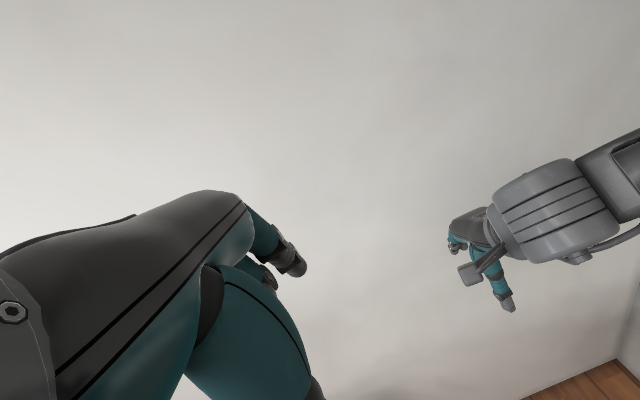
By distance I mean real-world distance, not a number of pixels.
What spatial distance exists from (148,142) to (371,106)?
35.3 centimetres

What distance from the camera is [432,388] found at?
1147mm

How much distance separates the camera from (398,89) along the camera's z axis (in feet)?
1.796

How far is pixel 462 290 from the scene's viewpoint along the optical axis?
882 millimetres

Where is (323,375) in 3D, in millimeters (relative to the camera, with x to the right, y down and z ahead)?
(10, 500, 956)

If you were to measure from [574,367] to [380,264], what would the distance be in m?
1.143

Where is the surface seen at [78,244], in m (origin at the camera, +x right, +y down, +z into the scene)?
(-0.046, 0.009, 0.064)

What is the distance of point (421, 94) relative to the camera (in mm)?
561

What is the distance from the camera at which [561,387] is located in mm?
1351

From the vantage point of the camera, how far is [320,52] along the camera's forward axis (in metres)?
0.491

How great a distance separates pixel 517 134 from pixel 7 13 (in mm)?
795

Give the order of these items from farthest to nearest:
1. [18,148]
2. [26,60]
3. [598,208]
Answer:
[18,148] > [26,60] > [598,208]

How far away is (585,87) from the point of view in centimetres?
62.4

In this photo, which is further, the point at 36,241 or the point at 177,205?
the point at 177,205

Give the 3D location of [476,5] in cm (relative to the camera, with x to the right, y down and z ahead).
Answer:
(23.5, -29.2, 50.3)

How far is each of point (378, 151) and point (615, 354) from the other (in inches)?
58.01

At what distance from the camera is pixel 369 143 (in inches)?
23.19

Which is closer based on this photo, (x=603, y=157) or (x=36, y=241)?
(x=36, y=241)

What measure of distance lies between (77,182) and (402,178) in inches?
21.52

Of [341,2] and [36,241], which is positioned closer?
[36,241]

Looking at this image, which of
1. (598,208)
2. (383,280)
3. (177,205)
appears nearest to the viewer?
(177,205)

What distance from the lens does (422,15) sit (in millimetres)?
494

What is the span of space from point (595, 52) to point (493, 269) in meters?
0.471
